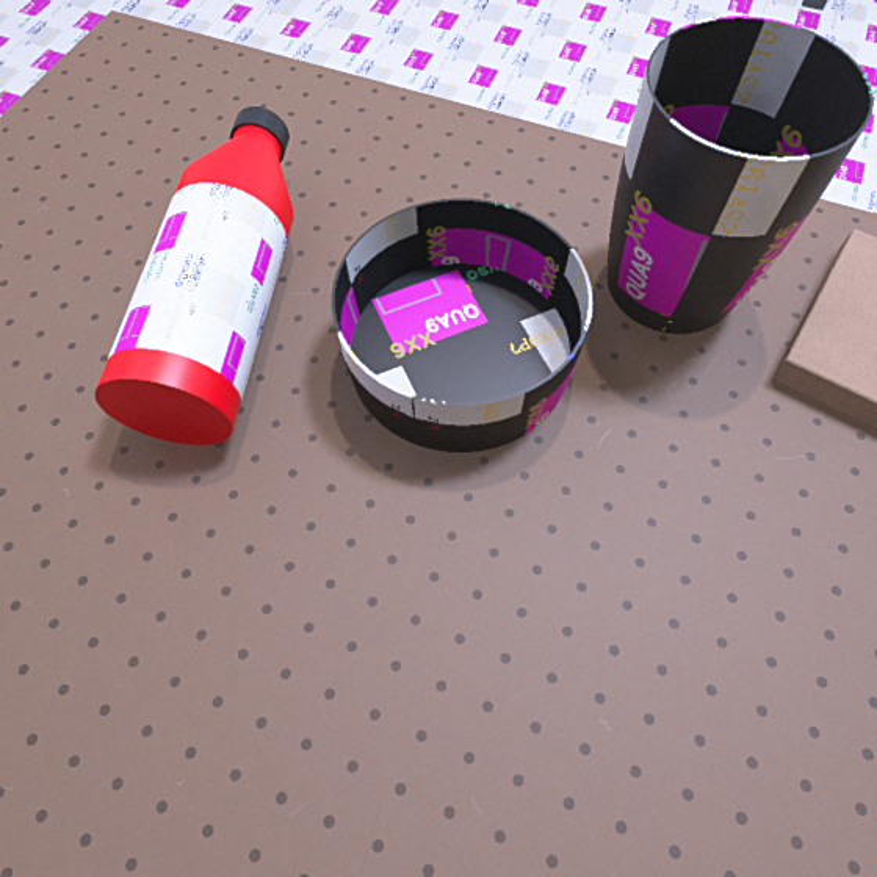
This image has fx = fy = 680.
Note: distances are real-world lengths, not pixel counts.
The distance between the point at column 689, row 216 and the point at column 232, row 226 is 0.201m.
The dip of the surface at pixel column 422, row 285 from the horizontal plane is 0°.
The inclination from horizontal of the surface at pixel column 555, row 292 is 86°.
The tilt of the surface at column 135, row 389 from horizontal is 90°.
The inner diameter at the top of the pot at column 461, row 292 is 0.113m.
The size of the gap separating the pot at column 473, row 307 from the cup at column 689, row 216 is 0.023m.
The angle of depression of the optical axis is 63°.
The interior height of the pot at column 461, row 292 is 0.043m.
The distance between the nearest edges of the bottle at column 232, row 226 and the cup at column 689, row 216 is 0.162m.
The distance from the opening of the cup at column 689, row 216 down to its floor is 0.111m.
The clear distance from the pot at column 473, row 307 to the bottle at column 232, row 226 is 0.036m.
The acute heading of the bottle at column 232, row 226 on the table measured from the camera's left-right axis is 83°.
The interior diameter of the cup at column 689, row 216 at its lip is 0.082m.
